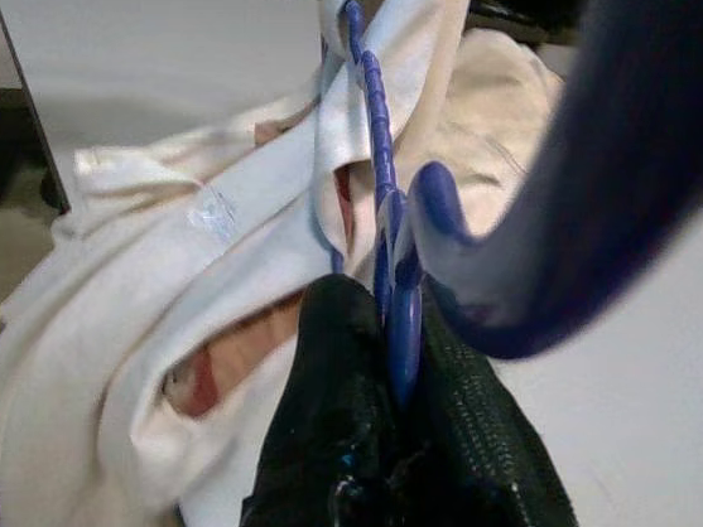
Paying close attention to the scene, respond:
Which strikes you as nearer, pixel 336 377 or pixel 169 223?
pixel 336 377

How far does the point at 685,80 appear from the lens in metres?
0.037

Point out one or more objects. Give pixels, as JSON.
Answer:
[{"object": "blue hanger", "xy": [394, 310]}]

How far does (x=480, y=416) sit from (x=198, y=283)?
181 mm

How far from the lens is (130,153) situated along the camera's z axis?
264mm

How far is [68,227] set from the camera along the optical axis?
0.258 meters

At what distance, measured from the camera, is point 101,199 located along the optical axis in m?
0.254

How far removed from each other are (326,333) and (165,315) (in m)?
0.167

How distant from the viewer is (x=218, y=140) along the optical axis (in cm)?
27.3

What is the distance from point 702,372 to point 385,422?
411mm

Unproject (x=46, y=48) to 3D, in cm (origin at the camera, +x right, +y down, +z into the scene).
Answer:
(-26.8, -18.9, 44.8)

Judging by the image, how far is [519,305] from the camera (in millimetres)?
50

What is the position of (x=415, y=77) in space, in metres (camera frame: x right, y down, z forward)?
(0.021, -0.061, 0.169)

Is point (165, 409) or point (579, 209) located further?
point (165, 409)

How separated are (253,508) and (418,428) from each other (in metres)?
0.022

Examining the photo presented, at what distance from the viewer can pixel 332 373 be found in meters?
0.065

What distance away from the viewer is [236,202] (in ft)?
0.769

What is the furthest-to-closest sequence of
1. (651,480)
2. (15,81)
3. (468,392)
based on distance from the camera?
(15,81), (651,480), (468,392)
